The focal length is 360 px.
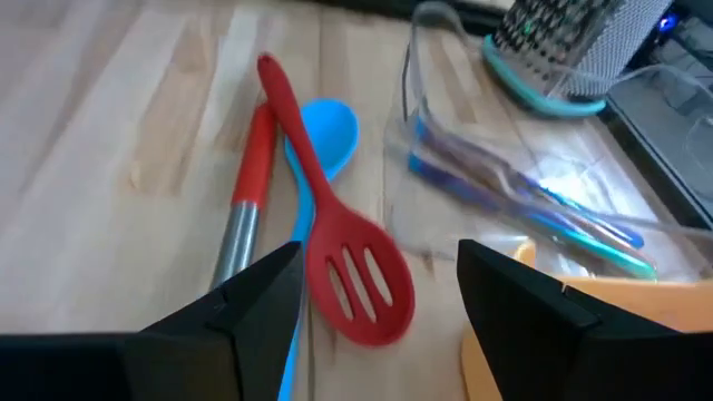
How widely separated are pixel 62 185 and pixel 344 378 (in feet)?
0.697

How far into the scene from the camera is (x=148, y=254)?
8.43 inches

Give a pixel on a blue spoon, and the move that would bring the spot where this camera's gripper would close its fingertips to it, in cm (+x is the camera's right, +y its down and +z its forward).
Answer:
(325, 128), offset (-3.4, -7.6, 18.2)

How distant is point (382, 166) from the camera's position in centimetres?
30.7

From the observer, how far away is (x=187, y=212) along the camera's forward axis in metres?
0.238

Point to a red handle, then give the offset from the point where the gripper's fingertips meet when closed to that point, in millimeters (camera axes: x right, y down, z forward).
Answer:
(253, 157), offset (-83, -49, 148)

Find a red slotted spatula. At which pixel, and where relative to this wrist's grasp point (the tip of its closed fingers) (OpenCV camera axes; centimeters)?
[357,280], offset (-0.9, 3.0, 11.2)

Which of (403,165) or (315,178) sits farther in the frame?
(403,165)

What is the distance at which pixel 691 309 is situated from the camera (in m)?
0.241

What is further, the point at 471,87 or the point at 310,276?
the point at 471,87

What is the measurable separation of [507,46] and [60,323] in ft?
1.577

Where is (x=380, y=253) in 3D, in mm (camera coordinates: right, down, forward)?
(15, 32, 216)

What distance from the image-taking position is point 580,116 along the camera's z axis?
423 millimetres

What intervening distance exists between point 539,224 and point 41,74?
1.391 ft

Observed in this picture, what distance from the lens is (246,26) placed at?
39.7cm

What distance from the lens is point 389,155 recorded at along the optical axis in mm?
317

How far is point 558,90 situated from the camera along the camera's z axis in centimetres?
38.9

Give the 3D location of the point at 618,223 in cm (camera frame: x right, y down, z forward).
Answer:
(24.4, 2.1, 33.2)

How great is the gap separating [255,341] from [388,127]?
0.293 m
